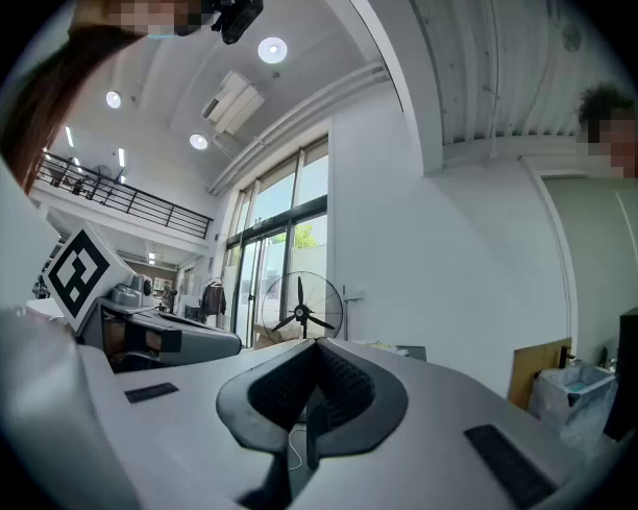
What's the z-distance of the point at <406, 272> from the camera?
The depth is 124.2 cm.
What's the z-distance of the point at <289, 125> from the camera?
The depth is 283.5 cm.
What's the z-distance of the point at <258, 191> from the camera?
The depth is 378.3 cm.
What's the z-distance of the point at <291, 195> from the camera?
The depth is 289.6 cm.
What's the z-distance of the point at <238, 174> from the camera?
The depth is 399.3 cm.
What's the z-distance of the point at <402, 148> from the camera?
The depth is 152.3 cm.
